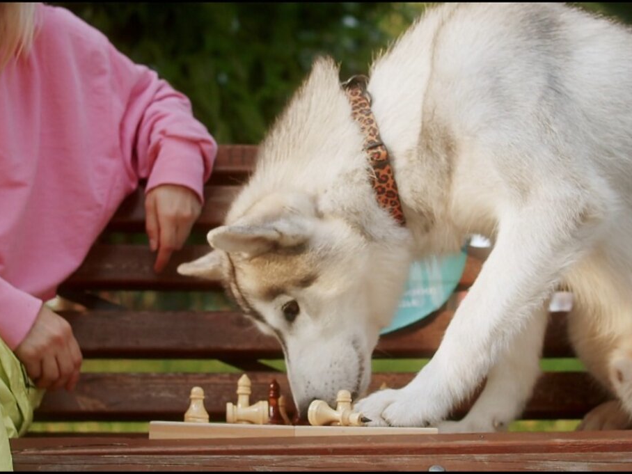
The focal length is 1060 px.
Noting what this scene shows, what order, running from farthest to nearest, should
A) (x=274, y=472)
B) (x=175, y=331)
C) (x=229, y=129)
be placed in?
(x=229, y=129)
(x=175, y=331)
(x=274, y=472)

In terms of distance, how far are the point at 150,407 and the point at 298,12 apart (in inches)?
122

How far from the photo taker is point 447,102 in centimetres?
272

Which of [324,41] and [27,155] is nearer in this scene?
[27,155]

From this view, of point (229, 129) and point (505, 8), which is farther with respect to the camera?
point (229, 129)

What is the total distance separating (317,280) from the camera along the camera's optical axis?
2.84m

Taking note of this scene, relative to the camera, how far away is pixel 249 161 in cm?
348

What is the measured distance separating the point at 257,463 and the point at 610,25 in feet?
5.84

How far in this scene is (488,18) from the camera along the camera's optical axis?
114 inches

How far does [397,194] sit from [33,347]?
3.31 ft

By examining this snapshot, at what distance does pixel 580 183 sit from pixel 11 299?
142 cm

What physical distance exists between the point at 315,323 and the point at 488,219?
21.1 inches

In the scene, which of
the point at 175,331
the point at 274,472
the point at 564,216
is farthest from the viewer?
the point at 175,331

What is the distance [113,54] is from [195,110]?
2.17 m

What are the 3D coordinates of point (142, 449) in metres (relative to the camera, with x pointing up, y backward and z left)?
(-0.40, -1.99, 0.33)

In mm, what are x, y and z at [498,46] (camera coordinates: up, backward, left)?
(502, -2788, -481)

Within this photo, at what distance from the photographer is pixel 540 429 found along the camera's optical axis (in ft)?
13.4

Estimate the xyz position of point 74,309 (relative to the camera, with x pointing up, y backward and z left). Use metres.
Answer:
(-0.23, -3.37, 0.77)

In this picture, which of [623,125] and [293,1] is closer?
[623,125]

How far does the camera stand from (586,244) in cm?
261

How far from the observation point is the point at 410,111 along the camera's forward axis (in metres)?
2.84

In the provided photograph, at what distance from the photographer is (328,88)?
306cm

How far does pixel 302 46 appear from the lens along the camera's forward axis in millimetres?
5711
